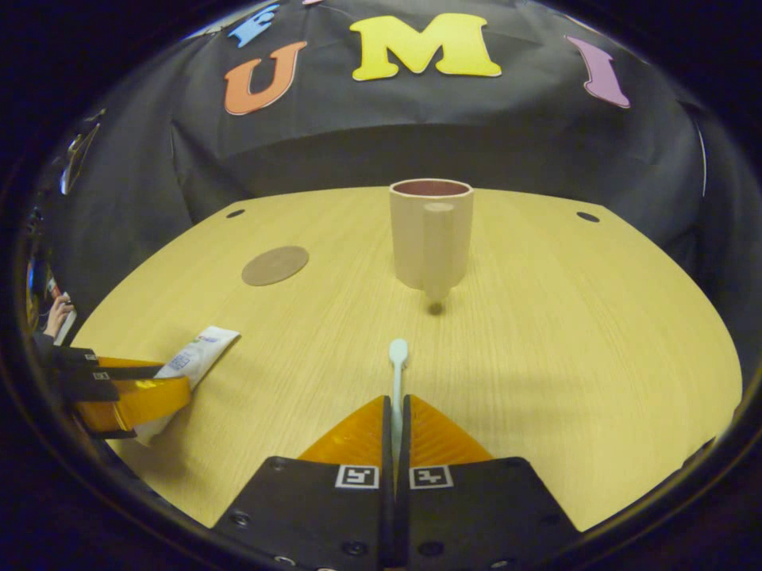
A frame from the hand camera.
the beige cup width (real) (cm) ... 7.2
